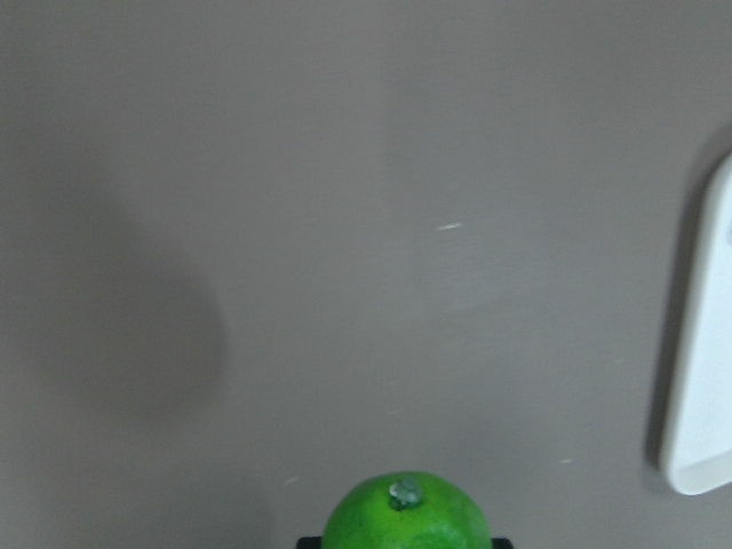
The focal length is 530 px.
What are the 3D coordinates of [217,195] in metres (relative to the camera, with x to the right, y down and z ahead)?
(-0.056, -0.031, 0.202)

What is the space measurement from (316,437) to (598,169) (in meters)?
0.185

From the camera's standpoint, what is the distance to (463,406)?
27.5 centimetres

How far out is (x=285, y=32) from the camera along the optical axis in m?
0.191

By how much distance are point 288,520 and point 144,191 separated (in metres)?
0.169

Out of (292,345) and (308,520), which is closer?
(292,345)

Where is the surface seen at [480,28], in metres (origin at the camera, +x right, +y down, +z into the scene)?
(0.046, -0.101, 0.215)

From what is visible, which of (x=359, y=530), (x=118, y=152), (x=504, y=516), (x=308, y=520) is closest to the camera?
(x=359, y=530)

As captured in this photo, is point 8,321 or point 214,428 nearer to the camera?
point 8,321

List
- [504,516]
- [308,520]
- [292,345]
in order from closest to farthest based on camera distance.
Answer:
1. [292,345]
2. [308,520]
3. [504,516]

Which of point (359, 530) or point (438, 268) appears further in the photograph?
point (438, 268)

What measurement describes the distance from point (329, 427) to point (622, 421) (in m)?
0.192

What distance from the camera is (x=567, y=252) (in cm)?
26.6

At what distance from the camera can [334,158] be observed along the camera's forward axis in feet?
0.689

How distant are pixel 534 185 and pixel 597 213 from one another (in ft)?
0.138

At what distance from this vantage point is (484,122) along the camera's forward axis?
0.227 metres

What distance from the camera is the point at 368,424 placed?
256mm

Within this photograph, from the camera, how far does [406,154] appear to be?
0.719 feet

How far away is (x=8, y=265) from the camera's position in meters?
0.188

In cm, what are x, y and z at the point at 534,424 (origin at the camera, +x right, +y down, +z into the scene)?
(9.5, 8.3, 30.1)

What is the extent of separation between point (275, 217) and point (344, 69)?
0.062 metres

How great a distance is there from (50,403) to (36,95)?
11.5 centimetres

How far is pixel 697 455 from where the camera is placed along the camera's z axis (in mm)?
361
